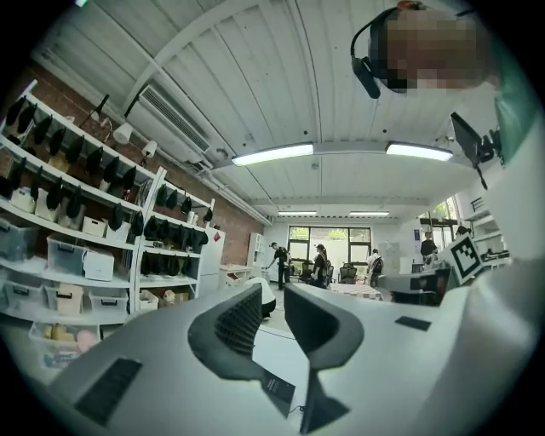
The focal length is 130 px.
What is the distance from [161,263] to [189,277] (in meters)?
0.722

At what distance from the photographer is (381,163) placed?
1978mm

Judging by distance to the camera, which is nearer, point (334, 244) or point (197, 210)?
point (197, 210)

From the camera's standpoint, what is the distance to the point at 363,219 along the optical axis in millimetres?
4751

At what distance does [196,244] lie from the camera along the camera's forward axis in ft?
6.900

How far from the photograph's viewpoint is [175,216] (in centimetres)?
213.3

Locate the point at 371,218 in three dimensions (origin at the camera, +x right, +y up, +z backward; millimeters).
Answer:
(4217, 44, -4652)

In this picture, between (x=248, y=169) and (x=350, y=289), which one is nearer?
(x=350, y=289)

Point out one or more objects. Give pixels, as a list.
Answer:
- phone (278, 391)

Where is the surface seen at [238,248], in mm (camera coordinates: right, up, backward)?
(-1167, -1023, -4433)

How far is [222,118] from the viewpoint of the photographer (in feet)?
5.310

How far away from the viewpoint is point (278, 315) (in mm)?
2401

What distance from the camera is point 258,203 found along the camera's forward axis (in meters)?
4.514

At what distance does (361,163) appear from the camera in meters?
2.110

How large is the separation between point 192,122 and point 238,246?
147.88 inches

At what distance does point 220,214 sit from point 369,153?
3.656m

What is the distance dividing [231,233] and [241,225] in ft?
2.116
